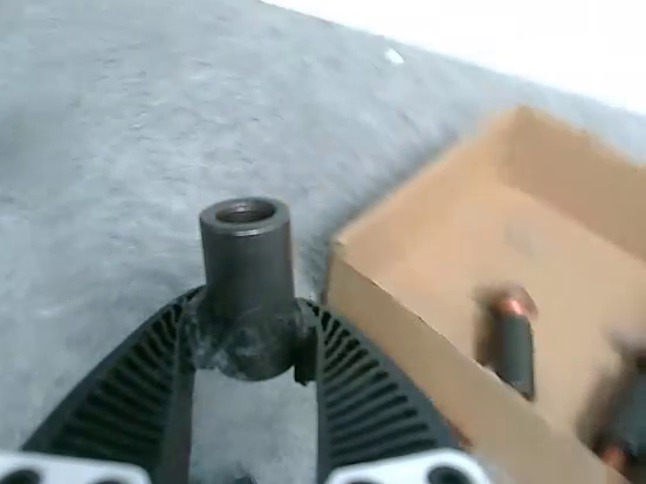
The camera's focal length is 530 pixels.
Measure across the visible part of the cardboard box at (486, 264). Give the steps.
Real size ≈ 15.9 cm
Edge pixels: (486, 128), (486, 458)
Size in the image = 458 − 128 = 330 px
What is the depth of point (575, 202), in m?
0.296
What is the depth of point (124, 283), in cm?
26.2
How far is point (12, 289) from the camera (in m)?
0.257
